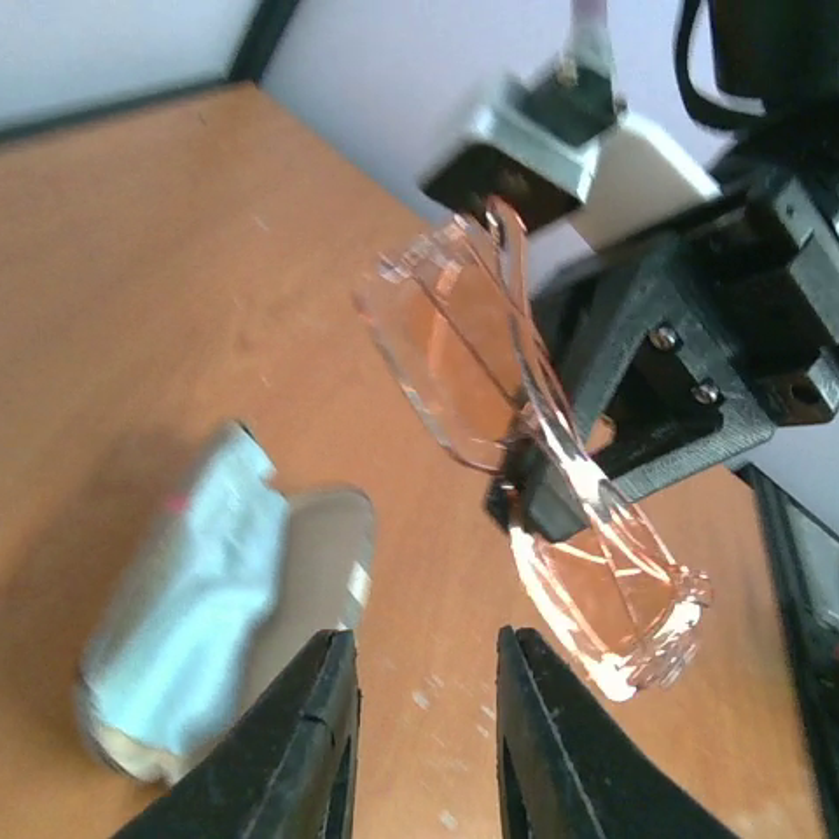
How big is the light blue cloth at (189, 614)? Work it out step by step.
Physical size ≈ 13.6 cm
Endpoints: (137, 742), (259, 446)
Size in pixels = √((259 - 137)² + (742 - 446)²) = 320 px
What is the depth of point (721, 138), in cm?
65.5
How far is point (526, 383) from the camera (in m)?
0.19
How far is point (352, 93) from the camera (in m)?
0.73
